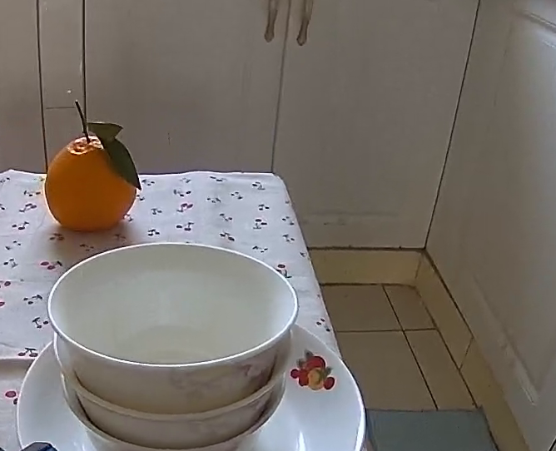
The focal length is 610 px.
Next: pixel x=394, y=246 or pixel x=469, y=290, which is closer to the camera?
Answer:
pixel x=469, y=290
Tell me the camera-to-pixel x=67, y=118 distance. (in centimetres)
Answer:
117 centimeters
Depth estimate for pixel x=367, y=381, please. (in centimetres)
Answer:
118 centimeters
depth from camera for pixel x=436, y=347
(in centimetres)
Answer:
129 centimeters
